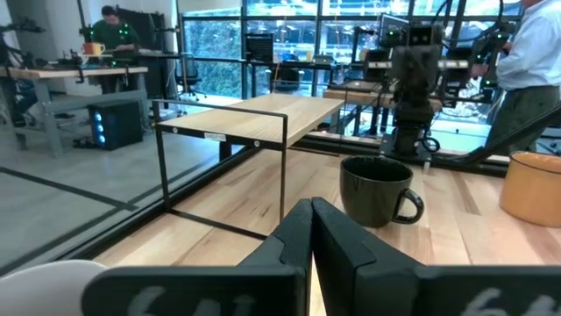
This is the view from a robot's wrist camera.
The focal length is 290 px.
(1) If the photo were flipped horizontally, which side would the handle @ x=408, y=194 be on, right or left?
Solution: left
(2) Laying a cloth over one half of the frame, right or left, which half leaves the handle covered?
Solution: right
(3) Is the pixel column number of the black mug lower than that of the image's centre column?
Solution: no
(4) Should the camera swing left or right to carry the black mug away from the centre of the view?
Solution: left
